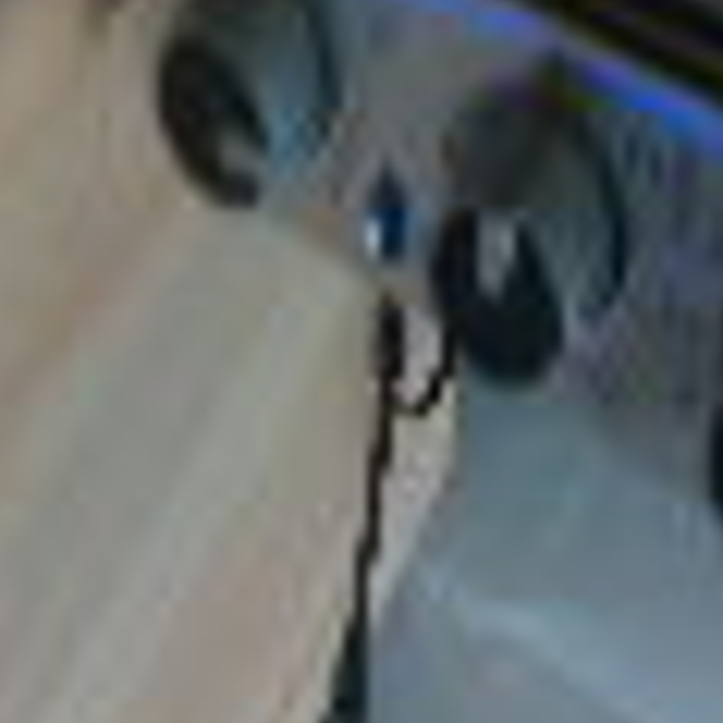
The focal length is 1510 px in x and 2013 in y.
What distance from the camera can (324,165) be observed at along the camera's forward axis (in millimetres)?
322

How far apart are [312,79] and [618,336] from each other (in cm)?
7.1

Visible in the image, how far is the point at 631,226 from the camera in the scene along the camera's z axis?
0.284 metres

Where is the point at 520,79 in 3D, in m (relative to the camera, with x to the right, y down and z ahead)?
(0.030, -0.040, 0.287)

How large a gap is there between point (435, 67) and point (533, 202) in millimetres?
37

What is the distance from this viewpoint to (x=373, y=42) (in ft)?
0.995

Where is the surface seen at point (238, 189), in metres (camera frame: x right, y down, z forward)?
(-0.025, -0.026, 0.307)

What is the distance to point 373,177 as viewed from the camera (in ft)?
1.038

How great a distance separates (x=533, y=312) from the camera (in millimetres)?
278

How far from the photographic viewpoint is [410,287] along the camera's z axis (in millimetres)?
322

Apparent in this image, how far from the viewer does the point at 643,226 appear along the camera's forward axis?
0.283m

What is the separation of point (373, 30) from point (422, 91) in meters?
0.013

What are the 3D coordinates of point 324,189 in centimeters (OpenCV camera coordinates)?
(-0.8, -2.8, 32.5)

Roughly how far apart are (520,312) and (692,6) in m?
0.050

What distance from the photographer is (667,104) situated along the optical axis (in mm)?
271

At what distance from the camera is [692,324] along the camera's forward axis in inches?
11.25
